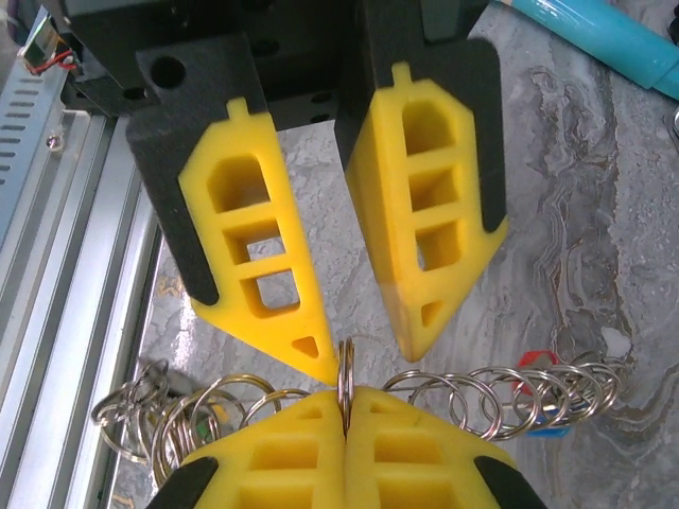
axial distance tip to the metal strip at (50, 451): 9cm
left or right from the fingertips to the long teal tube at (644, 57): right
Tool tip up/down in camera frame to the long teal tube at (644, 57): up
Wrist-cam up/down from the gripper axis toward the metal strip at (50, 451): down
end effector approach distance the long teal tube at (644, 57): 28cm
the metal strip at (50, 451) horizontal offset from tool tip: 16cm left
